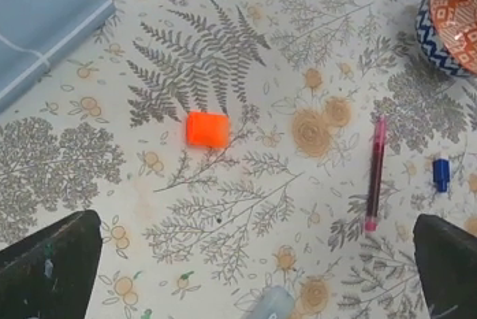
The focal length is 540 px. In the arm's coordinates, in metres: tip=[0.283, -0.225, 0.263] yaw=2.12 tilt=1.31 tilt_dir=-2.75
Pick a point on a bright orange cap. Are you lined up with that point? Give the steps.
Bright orange cap: pixel (207, 128)
Where the gripper would land, going straight down: (66, 311)
Gap right in the picture ≈ 0.082 m
Gap up in the picture ≈ 0.141 m
Picture right, in the arm's axes = (cos(yaw), sin(yaw)) = (cos(2.12), sin(2.12)) = (-0.522, 0.853)
Picture up, in the arm's axes = (-sin(yaw), cos(yaw)) = (-0.853, -0.522)
Move = gap right * picture right + gap up * picture up = 0.082 * (-0.522, 0.853) + 0.141 * (-0.853, -0.522) = (-0.163, -0.004) m
New position = tip + move = (0.283, -0.225) + (-0.163, -0.004) = (0.120, -0.229) m
Length of the move = sqrt((-0.163)^2 + (-0.004)^2) = 0.163 m
Lined up (within 0.02 m)? 0.163 >= 0.02, so no
